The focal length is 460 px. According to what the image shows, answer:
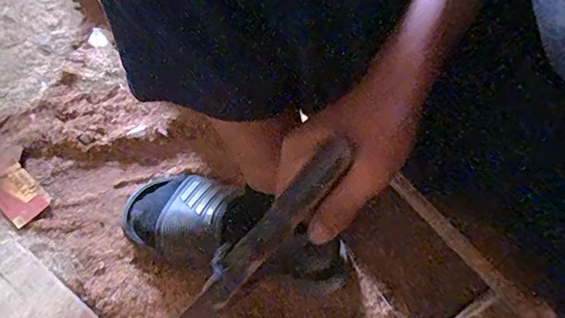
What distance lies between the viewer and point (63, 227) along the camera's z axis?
545 mm

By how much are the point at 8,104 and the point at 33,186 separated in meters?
0.148

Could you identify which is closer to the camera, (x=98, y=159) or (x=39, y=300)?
(x=39, y=300)

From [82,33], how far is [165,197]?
35.0 centimetres

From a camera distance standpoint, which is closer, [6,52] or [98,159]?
[98,159]

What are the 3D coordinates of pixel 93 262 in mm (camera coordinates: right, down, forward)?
(-225, 123, 526)

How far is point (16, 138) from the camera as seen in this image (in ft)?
1.931

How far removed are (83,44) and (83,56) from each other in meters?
0.027

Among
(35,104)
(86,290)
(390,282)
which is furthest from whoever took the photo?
(35,104)

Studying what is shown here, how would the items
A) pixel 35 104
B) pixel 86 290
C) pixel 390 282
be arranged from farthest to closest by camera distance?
pixel 35 104, pixel 390 282, pixel 86 290

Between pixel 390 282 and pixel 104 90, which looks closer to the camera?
pixel 390 282

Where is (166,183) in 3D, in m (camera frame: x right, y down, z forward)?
(-0.148, 0.031, 0.570)

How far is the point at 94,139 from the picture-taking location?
0.603 meters

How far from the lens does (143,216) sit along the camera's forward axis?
51.2 centimetres

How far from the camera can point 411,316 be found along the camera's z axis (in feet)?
1.771

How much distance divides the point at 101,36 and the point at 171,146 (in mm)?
242

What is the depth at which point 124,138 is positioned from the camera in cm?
60.4

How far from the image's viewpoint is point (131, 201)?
0.549m

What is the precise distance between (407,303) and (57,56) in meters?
0.597

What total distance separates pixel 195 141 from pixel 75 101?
0.195 meters

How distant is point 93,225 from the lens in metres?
0.552

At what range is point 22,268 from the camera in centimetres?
45.9

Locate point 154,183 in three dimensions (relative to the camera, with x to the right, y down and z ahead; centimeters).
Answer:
(-16.6, 3.2, 57.7)
